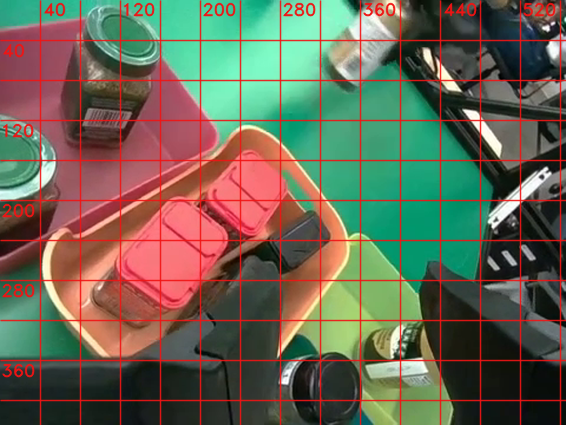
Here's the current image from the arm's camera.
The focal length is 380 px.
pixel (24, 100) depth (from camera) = 30 cm
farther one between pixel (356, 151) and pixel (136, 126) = pixel (356, 151)
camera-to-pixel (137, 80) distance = 26 cm
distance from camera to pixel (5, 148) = 19 cm
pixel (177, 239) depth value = 24 cm
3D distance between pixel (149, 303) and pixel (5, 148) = 11 cm
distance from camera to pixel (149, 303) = 24 cm
